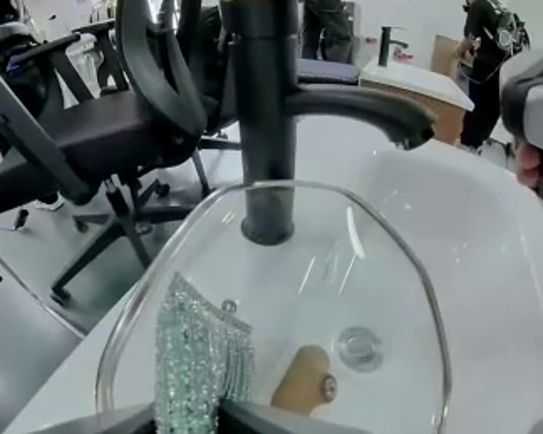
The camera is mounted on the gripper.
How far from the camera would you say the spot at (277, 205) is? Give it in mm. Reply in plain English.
205 mm from the camera.
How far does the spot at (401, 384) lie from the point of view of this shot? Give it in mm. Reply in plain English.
Roughly 249 mm.
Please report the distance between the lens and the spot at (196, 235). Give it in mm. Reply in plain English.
Its depth is about 218 mm.
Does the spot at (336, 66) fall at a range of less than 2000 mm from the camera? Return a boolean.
true
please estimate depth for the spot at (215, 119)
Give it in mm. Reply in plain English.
Its depth is about 891 mm.
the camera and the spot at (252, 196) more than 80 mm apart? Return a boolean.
true
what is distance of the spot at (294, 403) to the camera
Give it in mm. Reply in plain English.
I'd estimate 158 mm.
